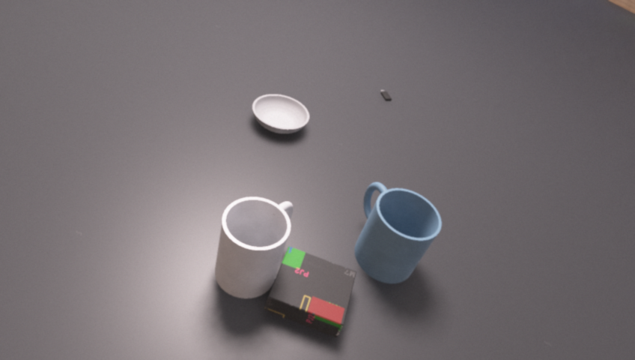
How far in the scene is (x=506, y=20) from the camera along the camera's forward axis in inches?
55.31

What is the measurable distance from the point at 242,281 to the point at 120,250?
14.5 cm

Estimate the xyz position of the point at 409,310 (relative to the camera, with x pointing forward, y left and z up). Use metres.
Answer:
(0.525, -0.110, -0.154)

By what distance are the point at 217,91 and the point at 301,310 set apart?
43.0 cm

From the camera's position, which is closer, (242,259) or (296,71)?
(242,259)

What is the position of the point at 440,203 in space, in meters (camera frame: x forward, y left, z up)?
(0.679, -0.189, -0.036)

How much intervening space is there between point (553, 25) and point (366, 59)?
89.9cm

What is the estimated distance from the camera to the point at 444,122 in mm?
856

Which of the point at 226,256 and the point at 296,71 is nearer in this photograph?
the point at 226,256

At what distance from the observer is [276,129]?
2.220 ft

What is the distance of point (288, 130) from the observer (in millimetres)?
682

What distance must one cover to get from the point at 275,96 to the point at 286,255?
12.80 inches

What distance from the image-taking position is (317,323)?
0.47 meters

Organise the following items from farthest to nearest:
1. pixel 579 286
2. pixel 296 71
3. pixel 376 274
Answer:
pixel 296 71, pixel 579 286, pixel 376 274

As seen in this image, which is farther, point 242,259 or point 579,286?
point 579,286

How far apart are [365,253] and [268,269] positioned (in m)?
0.14

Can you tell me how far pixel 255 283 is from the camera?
0.47 metres

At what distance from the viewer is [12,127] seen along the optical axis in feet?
1.89

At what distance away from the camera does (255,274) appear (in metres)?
0.46

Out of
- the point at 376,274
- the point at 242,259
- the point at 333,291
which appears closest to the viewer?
the point at 242,259

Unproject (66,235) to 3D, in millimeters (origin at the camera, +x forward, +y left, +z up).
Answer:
(485, 275, -60)

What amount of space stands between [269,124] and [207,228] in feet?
0.68

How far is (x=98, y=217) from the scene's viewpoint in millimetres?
511
